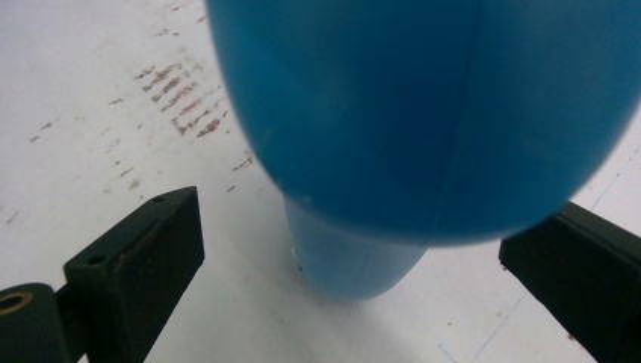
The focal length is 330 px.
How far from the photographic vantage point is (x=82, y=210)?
18.4cm

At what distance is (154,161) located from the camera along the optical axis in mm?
196

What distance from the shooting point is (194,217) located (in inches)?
3.45

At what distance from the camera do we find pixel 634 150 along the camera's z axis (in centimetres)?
19.7

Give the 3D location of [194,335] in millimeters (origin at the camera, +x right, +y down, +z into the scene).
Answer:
(-61, 75, 159)

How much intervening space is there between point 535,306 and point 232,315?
5.97 inches

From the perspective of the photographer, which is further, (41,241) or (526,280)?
(41,241)

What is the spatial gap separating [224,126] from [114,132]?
0.07m

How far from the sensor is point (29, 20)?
0.791 ft

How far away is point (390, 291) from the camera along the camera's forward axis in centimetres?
16.7

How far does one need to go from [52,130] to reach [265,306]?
17.4 centimetres

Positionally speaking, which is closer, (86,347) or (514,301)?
(86,347)

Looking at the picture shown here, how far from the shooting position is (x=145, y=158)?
197mm

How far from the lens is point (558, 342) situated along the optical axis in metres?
0.16

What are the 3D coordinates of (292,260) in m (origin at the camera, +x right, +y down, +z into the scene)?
(-0.014, 0.042, 0.172)

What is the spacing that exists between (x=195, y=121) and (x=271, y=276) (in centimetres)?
10.7

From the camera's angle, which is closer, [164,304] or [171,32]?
[164,304]
